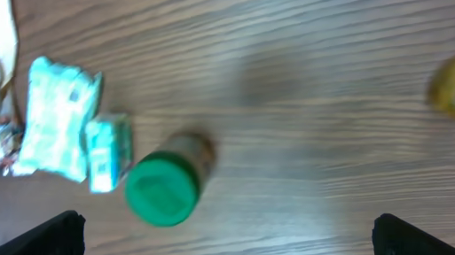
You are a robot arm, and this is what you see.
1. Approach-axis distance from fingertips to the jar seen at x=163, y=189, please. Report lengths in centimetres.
around 13.2 cm
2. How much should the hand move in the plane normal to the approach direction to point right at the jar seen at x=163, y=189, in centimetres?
left by 6.4 cm and down by 8.8 cm
